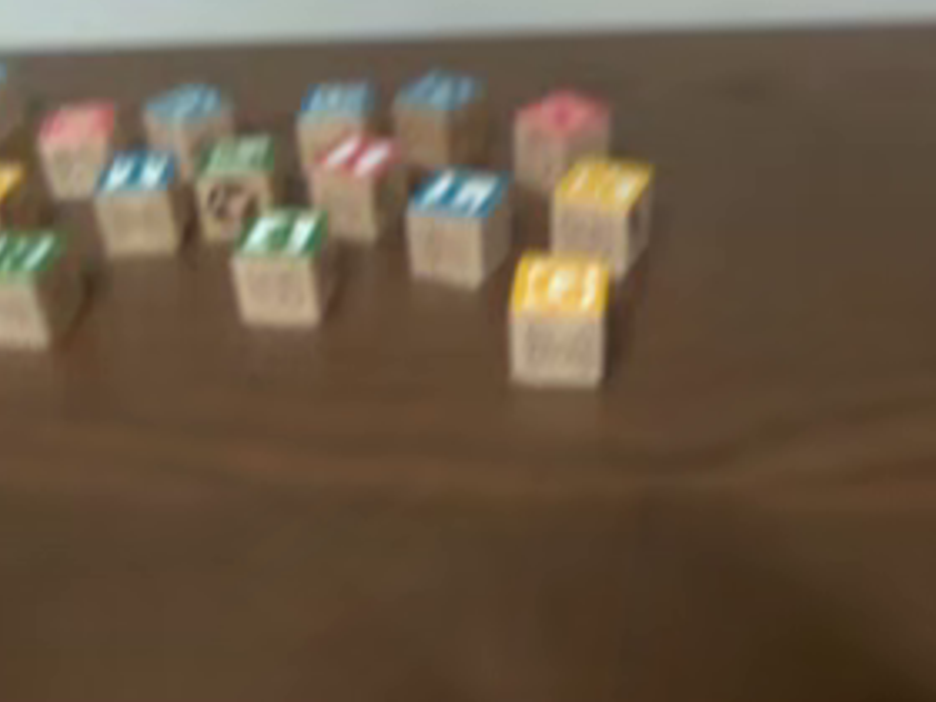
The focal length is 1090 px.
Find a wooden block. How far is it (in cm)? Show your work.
Location: (563, 282)
Edges: (553, 386), (563, 256)
Apparent size = sqrt((563 - 553)**2 + (386 - 256)**2) = 130 px
True size ~ 4.3 cm
Depth = focal length * true size / apparent size = 1090 * 4.3 / 130 = 36.1 cm
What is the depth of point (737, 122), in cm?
50.1
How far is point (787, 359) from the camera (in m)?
0.360
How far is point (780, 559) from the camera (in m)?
0.292
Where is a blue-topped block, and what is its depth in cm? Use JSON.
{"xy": [459, 195], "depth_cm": 40.4}
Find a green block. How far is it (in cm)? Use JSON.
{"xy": [289, 232], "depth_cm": 39.4}
